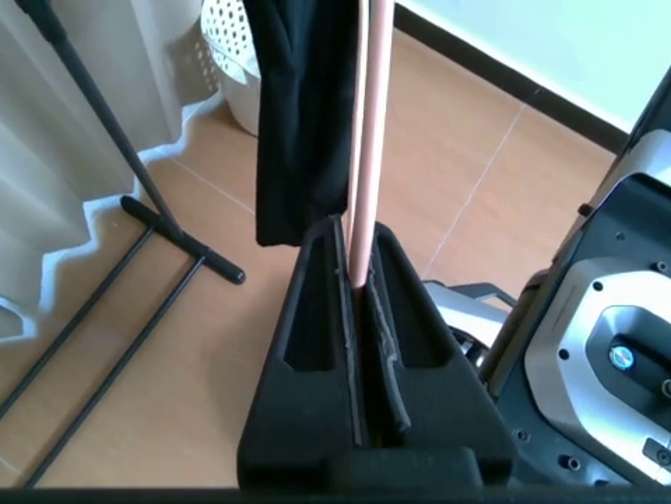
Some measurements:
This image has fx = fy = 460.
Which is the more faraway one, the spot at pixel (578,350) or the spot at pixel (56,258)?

Of the spot at pixel (578,350) and the spot at pixel (56,258), the one farther from the camera is the spot at pixel (56,258).

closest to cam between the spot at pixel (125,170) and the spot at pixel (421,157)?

Of the spot at pixel (125,170) and the spot at pixel (421,157), the shallower in depth is the spot at pixel (125,170).

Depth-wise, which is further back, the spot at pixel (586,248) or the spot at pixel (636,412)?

In terms of distance to the camera, between the spot at pixel (586,248) and the spot at pixel (636,412) the larger belongs to the spot at pixel (586,248).

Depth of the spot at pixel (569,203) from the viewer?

The camera depth at the spot at pixel (569,203) is 1375mm.

